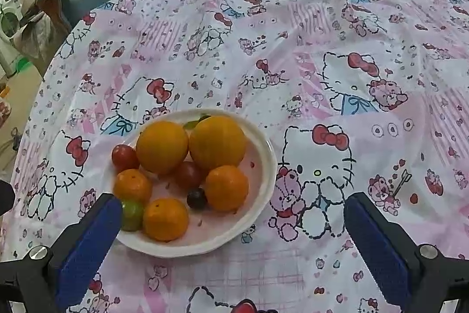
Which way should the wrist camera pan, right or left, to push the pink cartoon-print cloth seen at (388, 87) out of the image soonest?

left

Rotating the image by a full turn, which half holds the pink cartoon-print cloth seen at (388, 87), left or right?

right

